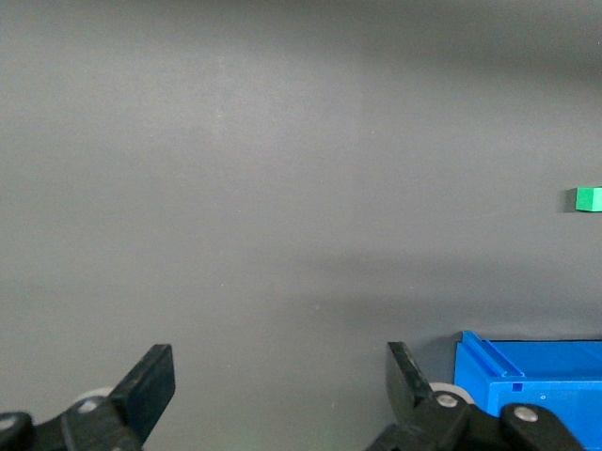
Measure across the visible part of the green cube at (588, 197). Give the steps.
Real span ≈ 3.6 cm
Edge pixels: (588, 187), (588, 210)
Span in pixels = 210 − 187 = 23 px
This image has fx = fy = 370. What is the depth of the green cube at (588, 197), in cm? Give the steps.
Distance = focal length × real span ÷ span in pixels = 370 × 3.6 ÷ 23 = 57.9 cm
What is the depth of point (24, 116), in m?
0.545
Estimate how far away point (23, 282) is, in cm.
58.6
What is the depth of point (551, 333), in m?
0.610
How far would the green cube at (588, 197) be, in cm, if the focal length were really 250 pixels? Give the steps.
Distance = focal length × real span ÷ span in pixels = 250 × 3.6 ÷ 23 = 39.1 cm
